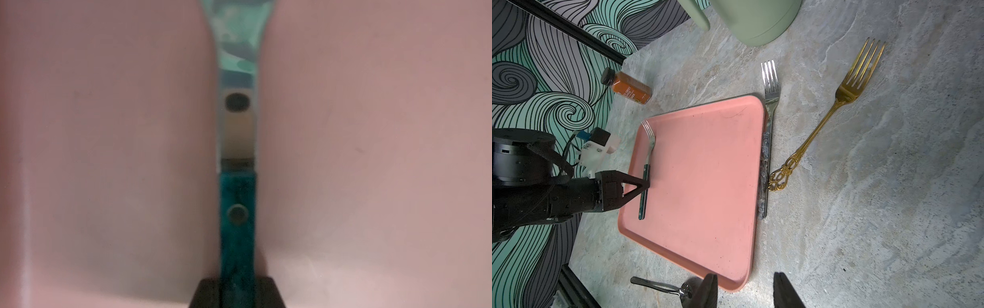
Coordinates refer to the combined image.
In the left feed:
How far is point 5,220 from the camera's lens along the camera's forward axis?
0.088 m

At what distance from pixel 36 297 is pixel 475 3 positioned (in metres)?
0.167

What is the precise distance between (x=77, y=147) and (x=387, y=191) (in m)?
0.100

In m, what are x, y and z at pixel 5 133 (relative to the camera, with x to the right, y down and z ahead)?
(-0.074, -0.006, 0.080)

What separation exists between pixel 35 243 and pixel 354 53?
11.9 cm

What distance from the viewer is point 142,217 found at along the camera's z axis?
3.54 inches

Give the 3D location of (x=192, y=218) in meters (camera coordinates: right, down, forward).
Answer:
(-0.018, 0.020, 0.091)

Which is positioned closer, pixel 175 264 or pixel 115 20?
pixel 115 20

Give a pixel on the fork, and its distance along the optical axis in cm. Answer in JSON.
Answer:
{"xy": [236, 218], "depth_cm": 8.5}

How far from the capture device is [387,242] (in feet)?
0.316

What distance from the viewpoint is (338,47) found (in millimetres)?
77

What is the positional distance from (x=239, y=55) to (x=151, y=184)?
4.7 cm

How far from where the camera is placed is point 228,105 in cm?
7.8

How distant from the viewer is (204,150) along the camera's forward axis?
3.33 inches

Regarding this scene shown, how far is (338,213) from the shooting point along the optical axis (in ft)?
0.304

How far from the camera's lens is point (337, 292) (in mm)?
102
